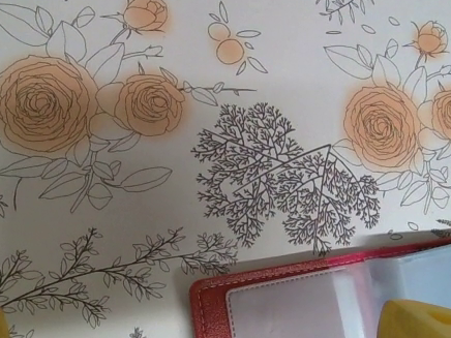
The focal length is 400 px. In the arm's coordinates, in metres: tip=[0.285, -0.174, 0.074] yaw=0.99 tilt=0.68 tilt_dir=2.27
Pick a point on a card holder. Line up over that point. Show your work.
Card holder: pixel (304, 330)
Where the gripper would land: (156, 295)
Error right in the image ≈ 0.056 m
Error up in the image ≈ -0.015 m
Image right, in the arm's axes = (cos(yaw), sin(yaw)) = (cos(0.99), sin(0.99)) = (0.549, 0.836)
Image up, in the arm's axes = (-sin(yaw), cos(yaw)) = (-0.836, 0.549)
Move = error right × image right + error up × image up = 0.056 × (0.549, 0.836) + (-0.015) × (-0.836, 0.549) = (0.043, 0.039) m
New position = tip + move = (0.285, -0.174) + (0.043, 0.039) = (0.328, -0.135) m
Distance to move = √(0.043² + 0.039²) = 0.058 m
Lined up before the move (within 0.02 m)? 0.058 ≥ 0.02, so no
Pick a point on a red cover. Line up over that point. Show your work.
Red cover: pixel (208, 292)
Where the gripper would land: (156, 295)
Error right in the image ≈ 0.018 m
Error up in the image ≈ 0.001 m
Image right, in the arm's axes = (cos(yaw), sin(yaw)) = (cos(0.99), sin(0.99)) = (0.549, 0.836)
Image up, in the arm's axes = (-sin(yaw), cos(yaw)) = (-0.836, 0.549)
Move = error right × image right + error up × image up = 0.018 × (0.549, 0.836) + 0.001 × (-0.836, 0.549) = (0.009, 0.016) m
New position = tip + move = (0.285, -0.174) + (0.009, 0.016) = (0.294, -0.158) m
Distance to move = √(0.009² + 0.016²) = 0.018 m
Lined up before the move (within 0.02 m)? 0.018 < 0.02, so yes
